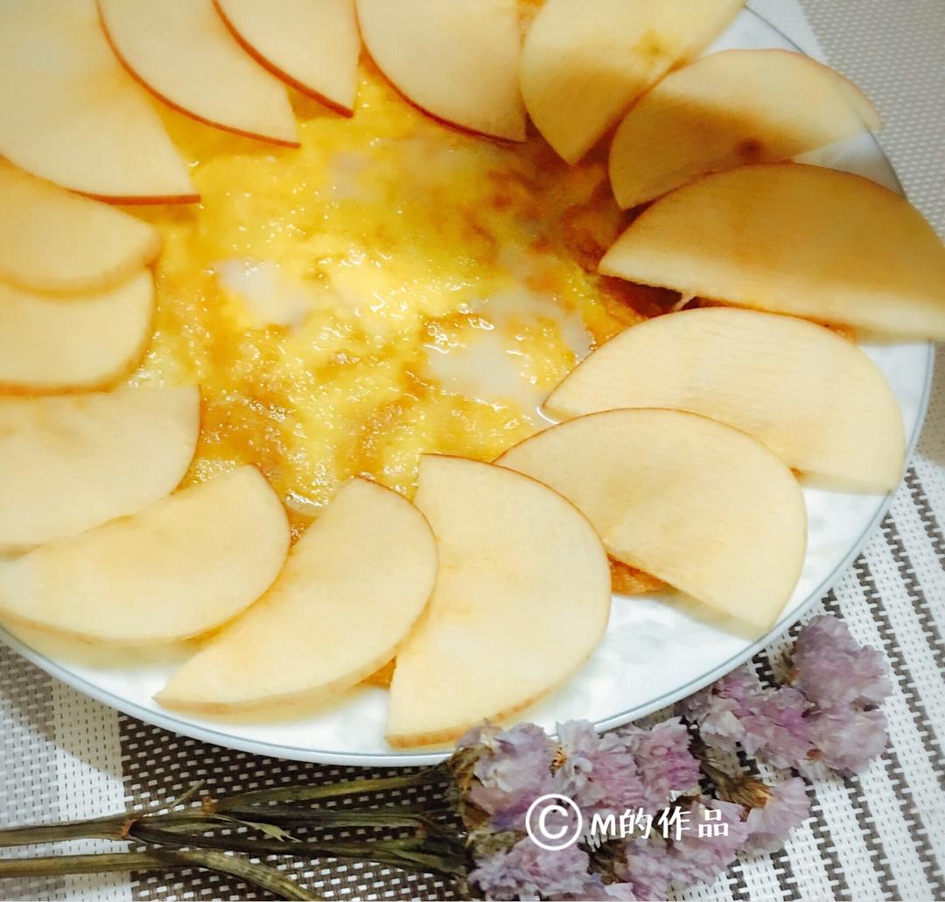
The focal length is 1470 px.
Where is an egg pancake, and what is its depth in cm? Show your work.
Position in the image: (376, 293)
Endpoints: (153, 339), (618, 233)
Span in pixels = sqrt((618 - 153)^2 + (339 - 233)^2) = 477 px
Actual span ≈ 11.4 cm
Depth = focal length * actual span / span in pixels = 1470 * 11.4 / 477 = 35.1 cm
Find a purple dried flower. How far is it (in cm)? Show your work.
Position in the image: (625, 767)
Endpoints: (556, 769), (696, 763)
Span in pixels = sqrt((696 - 556)^2 + (769 - 763)^2) = 140 px
Actual span ≈ 2.7 cm
Depth = focal length * actual span / span in pixels = 1470 * 2.7 / 140 = 28.4 cm
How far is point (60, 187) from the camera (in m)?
0.344
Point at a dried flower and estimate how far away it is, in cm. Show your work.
Position in the image: (752, 718)
Endpoints: (689, 697), (810, 737)
Span in pixels = sqrt((810 - 689)^2 + (737 - 697)^2) = 127 px
Actual span ≈ 2.7 cm
Depth = focal length * actual span / span in pixels = 1470 * 2.7 / 127 = 31.3 cm
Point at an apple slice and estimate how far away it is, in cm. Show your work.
Position in the image: (754, 389)
Endpoints: (595, 353), (901, 426)
Span in pixels = sqrt((901 - 595)^2 + (426 - 353)^2) = 315 px
Actual span ≈ 7.1 cm
Depth = focal length * actual span / span in pixels = 1470 * 7.1 / 315 = 33.1 cm
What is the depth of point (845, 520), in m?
0.322
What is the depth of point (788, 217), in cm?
35.0
